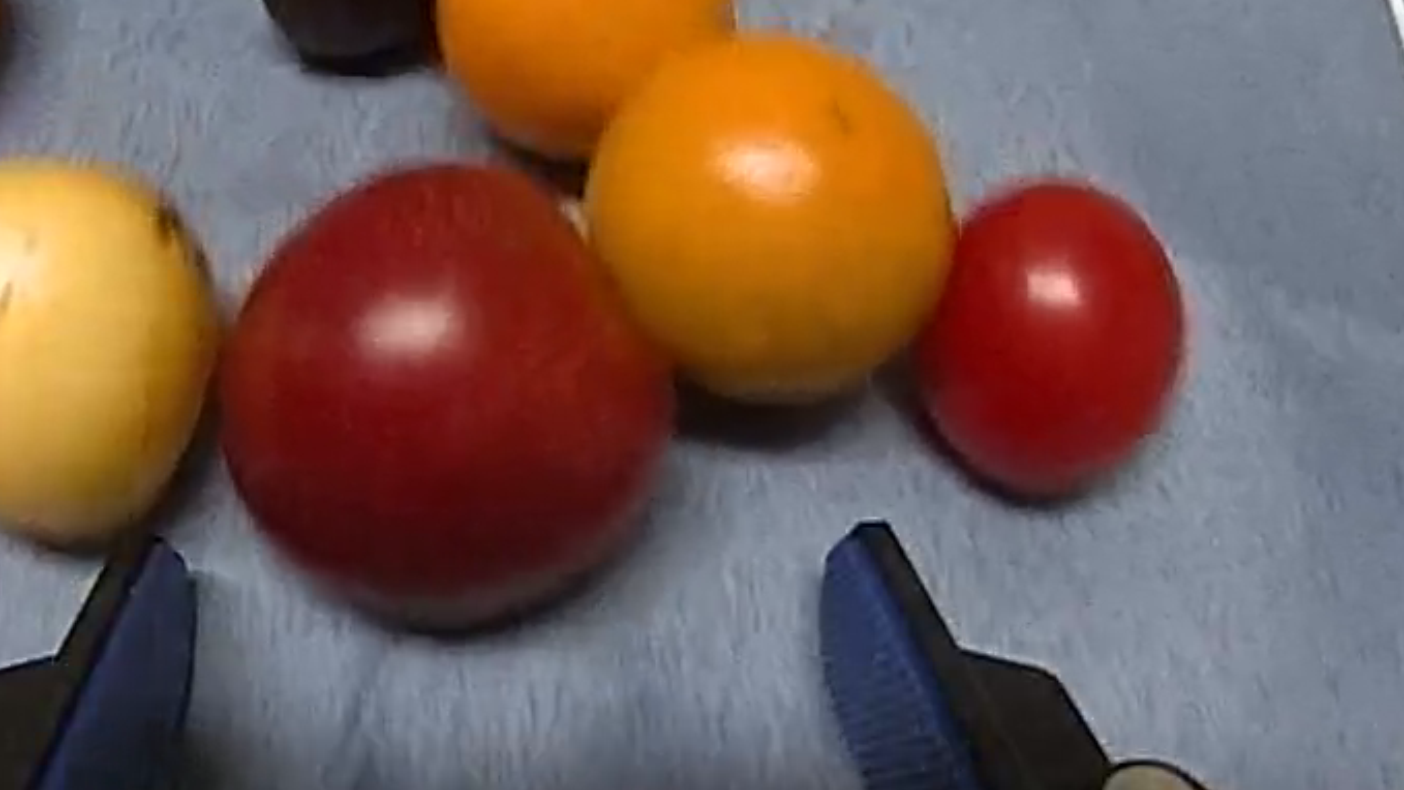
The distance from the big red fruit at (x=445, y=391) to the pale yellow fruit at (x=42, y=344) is 37 mm.
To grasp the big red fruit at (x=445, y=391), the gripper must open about 38 mm.
